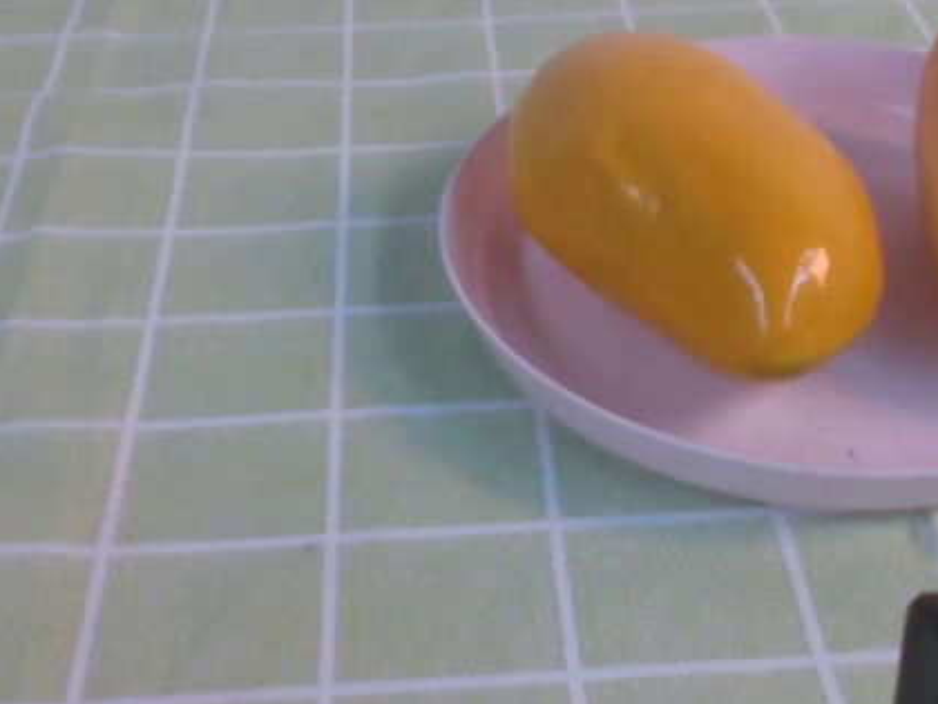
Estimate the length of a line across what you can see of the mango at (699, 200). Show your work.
Physical size ≈ 6.4 cm
Edges: (617, 306), (780, 99)
Size in pixels = sqrt((780 - 617)^2 + (306 - 99)^2) = 263 px
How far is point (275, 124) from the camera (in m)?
0.42
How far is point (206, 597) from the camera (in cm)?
28.1
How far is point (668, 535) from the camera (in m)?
0.29
